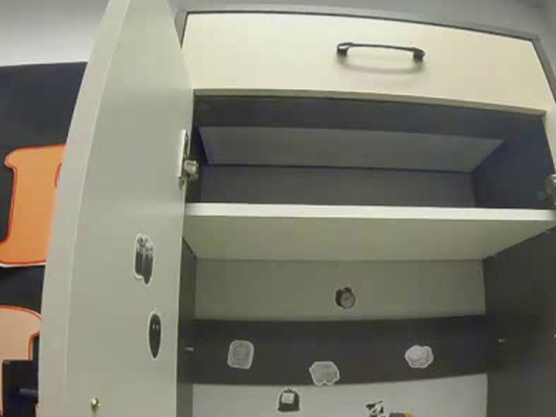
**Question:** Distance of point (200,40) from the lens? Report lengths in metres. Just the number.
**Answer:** 0.31

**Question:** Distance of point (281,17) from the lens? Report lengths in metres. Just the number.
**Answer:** 0.32

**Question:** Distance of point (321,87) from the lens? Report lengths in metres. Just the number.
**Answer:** 0.30

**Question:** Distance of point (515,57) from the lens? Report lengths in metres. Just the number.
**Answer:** 0.32

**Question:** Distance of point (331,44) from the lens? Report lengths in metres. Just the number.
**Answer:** 0.31

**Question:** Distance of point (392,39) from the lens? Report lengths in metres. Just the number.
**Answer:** 0.32

